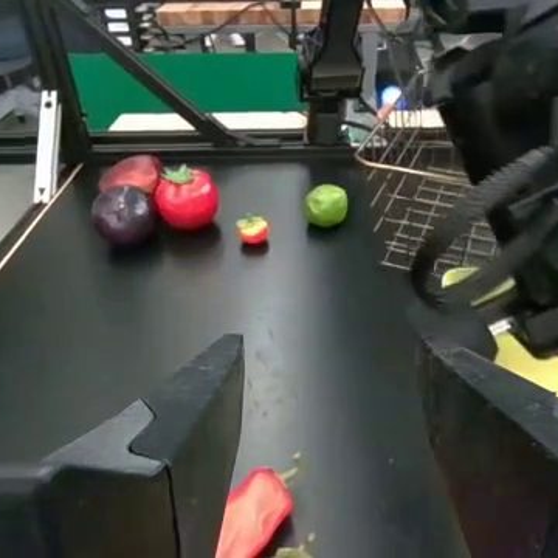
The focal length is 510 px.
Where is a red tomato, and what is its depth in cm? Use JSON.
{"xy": [185, 191], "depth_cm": 54.3}
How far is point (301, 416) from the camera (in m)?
0.38
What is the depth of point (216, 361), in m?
0.09
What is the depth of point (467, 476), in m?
0.08
